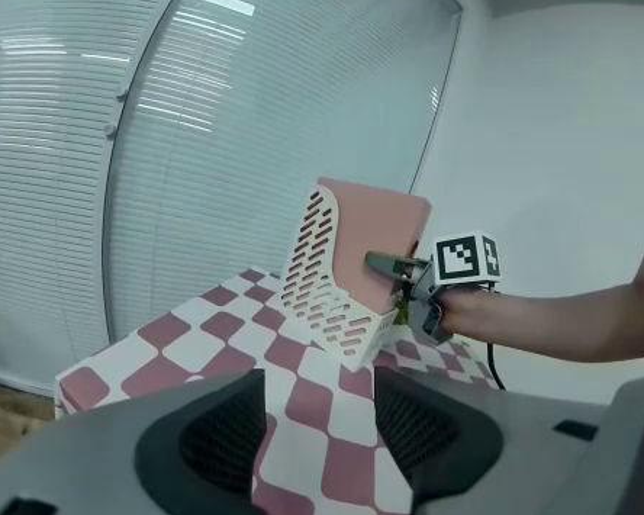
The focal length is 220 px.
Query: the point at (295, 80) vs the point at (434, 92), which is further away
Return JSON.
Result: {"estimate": "point at (434, 92)"}
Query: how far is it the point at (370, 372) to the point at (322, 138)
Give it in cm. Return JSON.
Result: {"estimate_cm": 70.7}
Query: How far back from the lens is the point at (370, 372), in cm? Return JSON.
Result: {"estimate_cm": 39.7}
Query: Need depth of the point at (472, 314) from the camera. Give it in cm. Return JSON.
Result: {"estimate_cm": 25.7}
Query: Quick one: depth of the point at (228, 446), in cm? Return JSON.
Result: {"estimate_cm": 5.9}
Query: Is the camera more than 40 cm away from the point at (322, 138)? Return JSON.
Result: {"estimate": true}
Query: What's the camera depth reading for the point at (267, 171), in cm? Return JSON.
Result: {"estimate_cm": 66.7}
